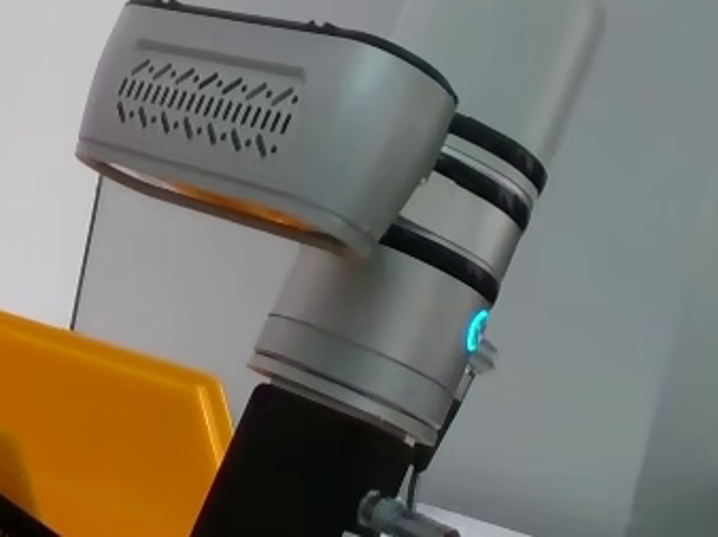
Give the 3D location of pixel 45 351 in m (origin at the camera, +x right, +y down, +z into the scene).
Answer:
(-0.129, 0.034, 0.532)

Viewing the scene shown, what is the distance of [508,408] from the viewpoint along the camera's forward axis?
0.858 metres

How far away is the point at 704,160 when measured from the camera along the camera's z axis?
822 mm

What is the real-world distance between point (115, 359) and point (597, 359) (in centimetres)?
40.9

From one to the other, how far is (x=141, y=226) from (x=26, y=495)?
516mm

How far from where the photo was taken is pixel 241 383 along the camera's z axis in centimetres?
89.6

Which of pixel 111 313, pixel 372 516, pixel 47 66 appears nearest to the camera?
pixel 372 516

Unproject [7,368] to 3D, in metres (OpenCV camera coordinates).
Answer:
(-0.145, 0.041, 0.536)

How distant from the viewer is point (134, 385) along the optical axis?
523 millimetres

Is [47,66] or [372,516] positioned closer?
[372,516]

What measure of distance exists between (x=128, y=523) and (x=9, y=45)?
342 millimetres

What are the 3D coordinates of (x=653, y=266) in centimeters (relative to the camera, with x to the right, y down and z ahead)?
(18.9, -0.1, 83.3)

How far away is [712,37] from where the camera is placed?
32.00 inches

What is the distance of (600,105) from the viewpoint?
2.720ft

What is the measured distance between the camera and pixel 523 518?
862 mm

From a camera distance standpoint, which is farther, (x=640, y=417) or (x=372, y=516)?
(x=640, y=417)

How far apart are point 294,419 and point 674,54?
549mm

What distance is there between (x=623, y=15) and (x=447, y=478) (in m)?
0.323

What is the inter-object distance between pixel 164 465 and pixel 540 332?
1.265 feet

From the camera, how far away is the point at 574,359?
2.779 ft

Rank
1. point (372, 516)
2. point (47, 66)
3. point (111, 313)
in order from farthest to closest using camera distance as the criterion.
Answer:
1. point (111, 313)
2. point (47, 66)
3. point (372, 516)

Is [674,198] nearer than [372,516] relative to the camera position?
No

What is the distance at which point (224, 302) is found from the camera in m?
0.892
